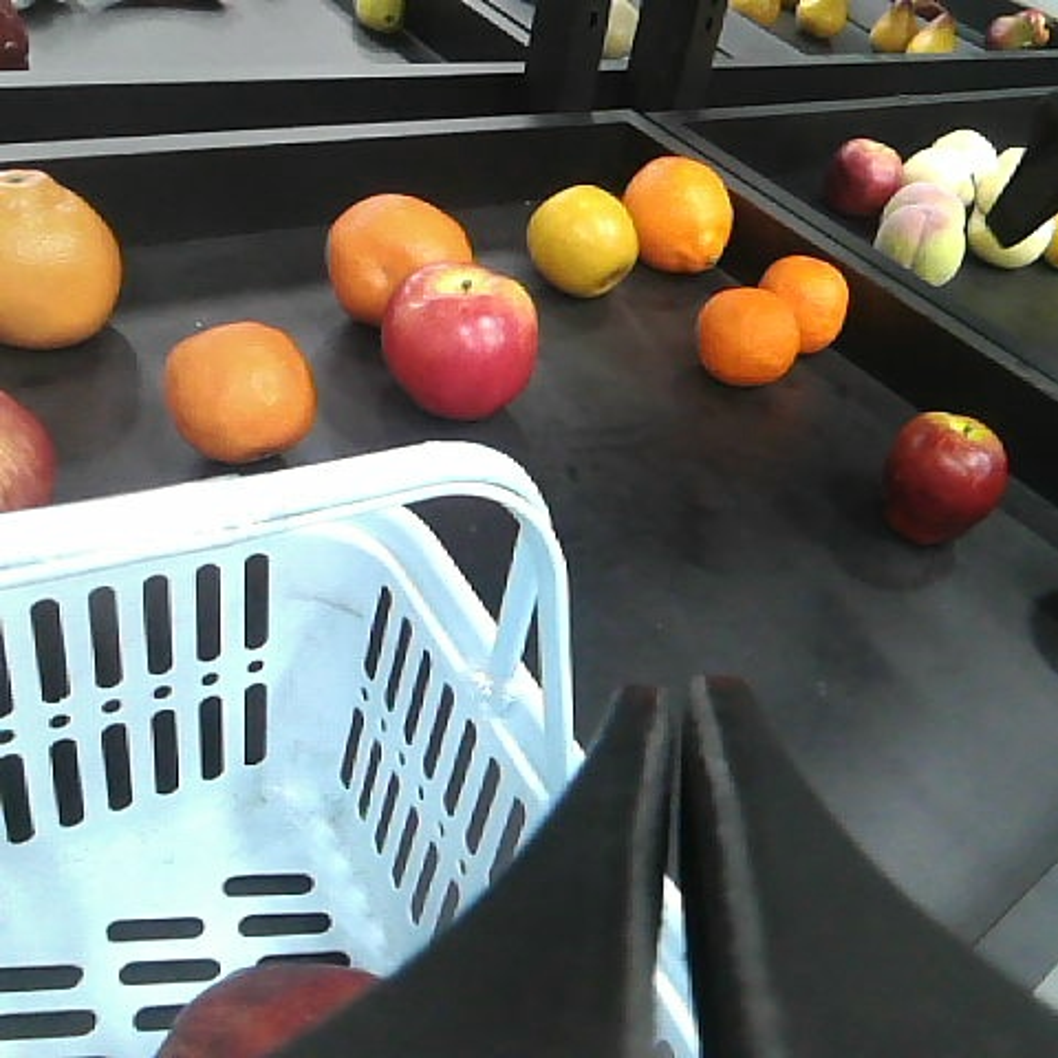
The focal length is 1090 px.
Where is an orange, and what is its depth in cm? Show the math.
Pixel: (60, 263)
Edges: (60, 184), (60, 347)
Apparent size = 347 − 184 = 163 px
Physical size ≈ 9.2 cm
Distance = focal length × physical size ÷ apparent size = 1090 × 9.2 ÷ 163 = 61.5 cm
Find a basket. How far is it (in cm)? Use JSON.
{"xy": [281, 748], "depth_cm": 44.5}
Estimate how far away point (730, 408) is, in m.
0.781
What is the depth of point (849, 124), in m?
1.185
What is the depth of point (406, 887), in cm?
42.2
